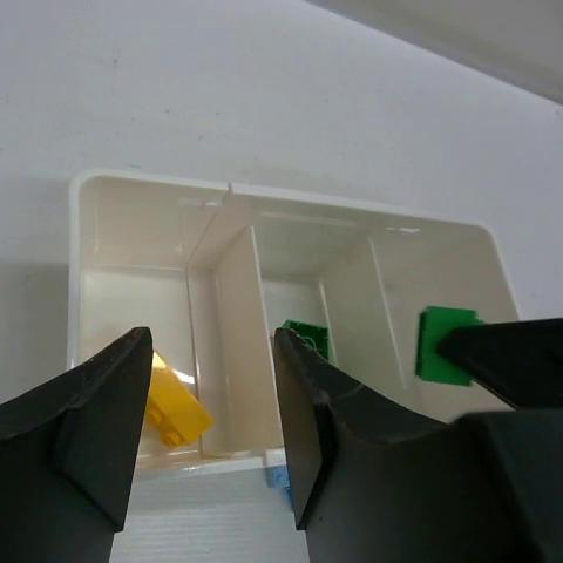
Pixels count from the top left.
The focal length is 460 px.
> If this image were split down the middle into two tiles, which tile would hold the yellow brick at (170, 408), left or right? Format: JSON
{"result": "left"}
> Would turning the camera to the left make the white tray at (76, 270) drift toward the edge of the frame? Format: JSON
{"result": "no"}
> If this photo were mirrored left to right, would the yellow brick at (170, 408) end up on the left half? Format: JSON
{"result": "no"}
